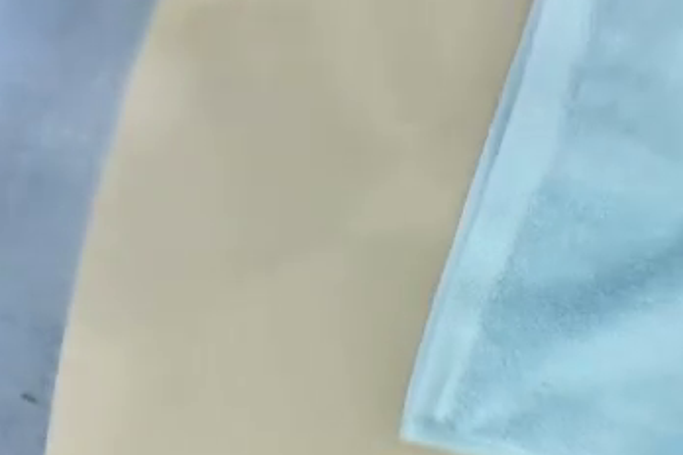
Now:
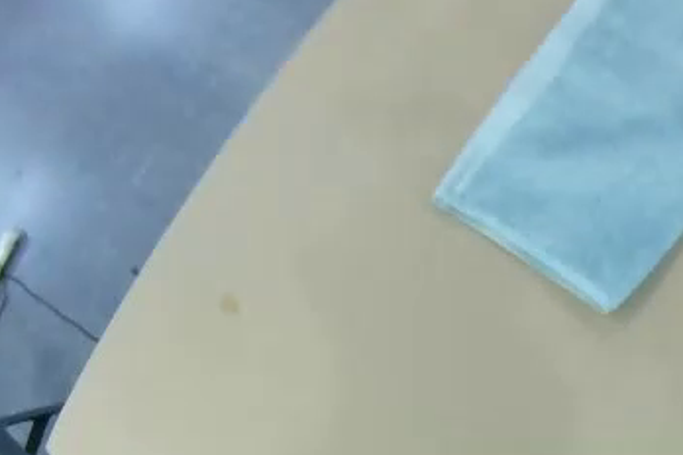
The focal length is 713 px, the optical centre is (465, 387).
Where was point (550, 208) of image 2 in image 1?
[600, 409]
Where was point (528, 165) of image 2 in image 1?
[545, 347]
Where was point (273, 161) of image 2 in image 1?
[132, 427]
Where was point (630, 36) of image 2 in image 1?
[649, 67]
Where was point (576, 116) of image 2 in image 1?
[599, 241]
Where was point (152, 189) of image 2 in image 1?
[10, 301]
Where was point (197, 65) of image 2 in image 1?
[8, 145]
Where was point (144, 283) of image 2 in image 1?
out of view
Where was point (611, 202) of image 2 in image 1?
out of view
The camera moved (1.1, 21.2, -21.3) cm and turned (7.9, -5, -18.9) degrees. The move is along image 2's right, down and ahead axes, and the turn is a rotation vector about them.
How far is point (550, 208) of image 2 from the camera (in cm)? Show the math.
Match in image 1: (600, 409)
Lens distortion: small
Without the rotation = (600, 409) rotated by (-7.9, 5, 18.9) degrees = (636, 563)
Parallax in y = 563 - 208 = 355 px
Pixels from centre = 563 - 387 = 176 px
Depth = (focal length * move down - pixels from centre * move ahead) / parallax = (713 * 21.2 - 176 * (-21.3)) / 355 = (15115.6 - (-3748.8)) / 355 = 18864.4 / 355 = 53.1 cm
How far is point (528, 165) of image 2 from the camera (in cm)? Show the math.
Match in image 1: (545, 347)
Lens distortion: too large to triangulate
Depth: about 52.6 cm
